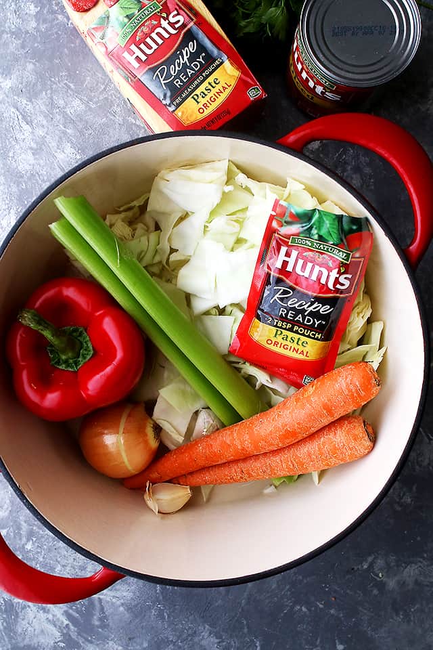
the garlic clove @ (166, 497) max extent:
3 centimetres
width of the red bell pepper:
8 centimetres
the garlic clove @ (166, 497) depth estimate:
55 centimetres
